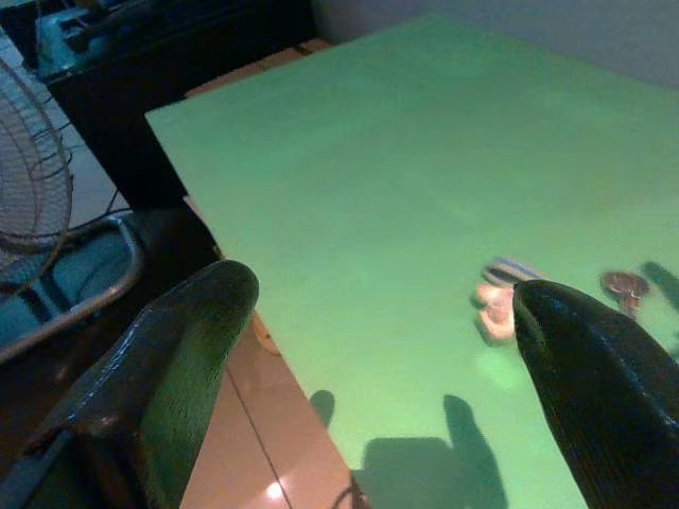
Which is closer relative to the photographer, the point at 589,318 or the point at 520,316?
the point at 589,318

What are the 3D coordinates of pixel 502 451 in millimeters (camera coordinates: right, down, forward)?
(76, 93, 206)

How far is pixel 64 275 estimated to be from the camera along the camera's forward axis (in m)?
0.720

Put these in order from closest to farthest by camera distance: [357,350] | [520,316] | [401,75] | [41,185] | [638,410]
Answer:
[638,410], [520,316], [357,350], [401,75], [41,185]

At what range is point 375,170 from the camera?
380 mm

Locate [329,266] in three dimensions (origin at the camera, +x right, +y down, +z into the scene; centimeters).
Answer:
(-1.0, 0.7, 30.8)

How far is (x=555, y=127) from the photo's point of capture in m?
0.386

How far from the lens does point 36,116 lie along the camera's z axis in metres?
0.553

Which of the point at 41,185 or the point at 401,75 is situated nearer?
the point at 401,75

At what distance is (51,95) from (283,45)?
44.3cm

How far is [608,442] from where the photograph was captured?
0.221 ft

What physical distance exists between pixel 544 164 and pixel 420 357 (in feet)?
0.676

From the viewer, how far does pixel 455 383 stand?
234 millimetres

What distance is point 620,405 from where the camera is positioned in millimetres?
64

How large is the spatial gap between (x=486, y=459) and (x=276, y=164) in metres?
0.303

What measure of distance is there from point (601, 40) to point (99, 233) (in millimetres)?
806

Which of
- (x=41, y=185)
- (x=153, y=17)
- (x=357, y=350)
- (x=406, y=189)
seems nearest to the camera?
(x=357, y=350)

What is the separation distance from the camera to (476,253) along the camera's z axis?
11.55 inches

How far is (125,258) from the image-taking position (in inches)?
28.30

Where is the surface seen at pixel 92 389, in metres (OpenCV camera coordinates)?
(-0.035, 0.018, 0.060)

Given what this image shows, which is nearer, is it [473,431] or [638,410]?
[638,410]

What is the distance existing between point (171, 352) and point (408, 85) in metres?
0.476

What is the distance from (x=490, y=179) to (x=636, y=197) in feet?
0.330
